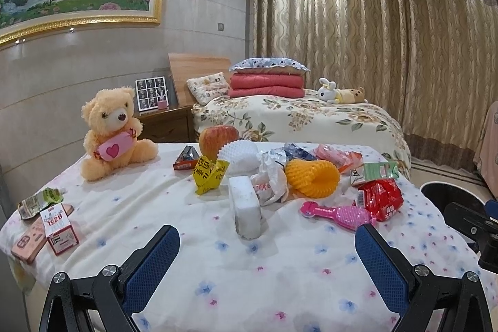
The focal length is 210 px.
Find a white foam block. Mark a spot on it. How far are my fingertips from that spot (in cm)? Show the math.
Where the fingertips would meet: at (265, 220), depth ≈ 13.1 cm
White foam block: at (245, 211), depth ≈ 22.5 cm
Forward = object depth − fingertip depth = 22.5 − 13.1 = 9.4 cm
Right of the fingertips ≈ -2.2 cm
Down from the fingertips ≈ 1.5 cm
Total distance = √(forward² + right² + down²) = √(9.4² + (-2.2)² + 1.5²) = 9.8 cm
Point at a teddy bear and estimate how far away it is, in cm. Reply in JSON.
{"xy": [114, 131], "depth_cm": 37.6}
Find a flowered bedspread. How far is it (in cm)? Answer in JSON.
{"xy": [276, 300], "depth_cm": 16.4}
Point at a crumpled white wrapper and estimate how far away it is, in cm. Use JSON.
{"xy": [271, 181], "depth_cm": 29.1}
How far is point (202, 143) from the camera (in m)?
0.440
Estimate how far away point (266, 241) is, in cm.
23.7
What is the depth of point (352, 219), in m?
0.252
